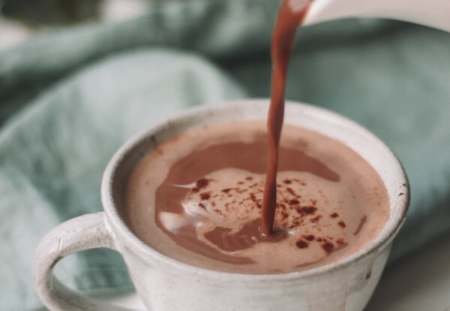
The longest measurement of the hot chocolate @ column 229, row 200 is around 86 mm.
